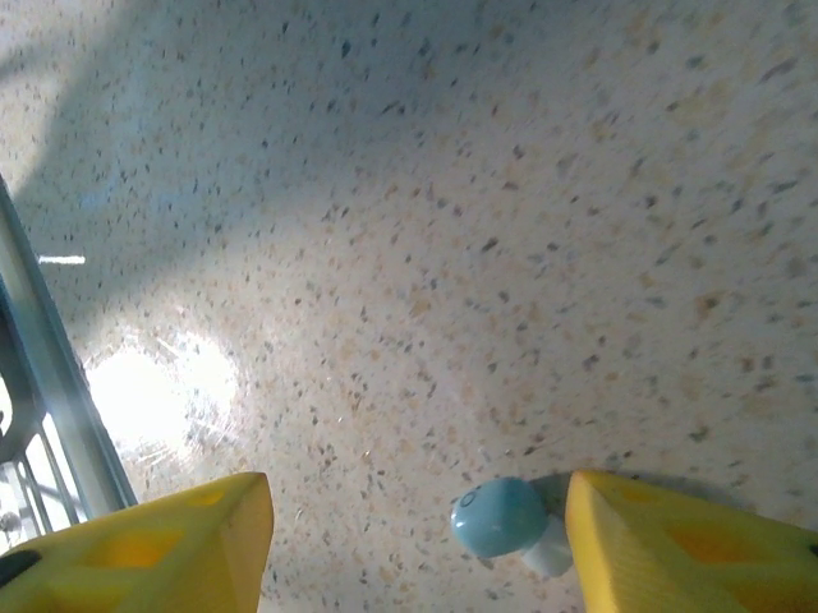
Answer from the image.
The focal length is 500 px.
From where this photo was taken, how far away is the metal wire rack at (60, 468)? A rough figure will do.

From the look of it, the metal wire rack at (60, 468) is 25 cm from the camera.

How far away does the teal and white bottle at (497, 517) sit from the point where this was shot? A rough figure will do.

Relative to the camera, the teal and white bottle at (497, 517) sits at a depth of 11 cm.

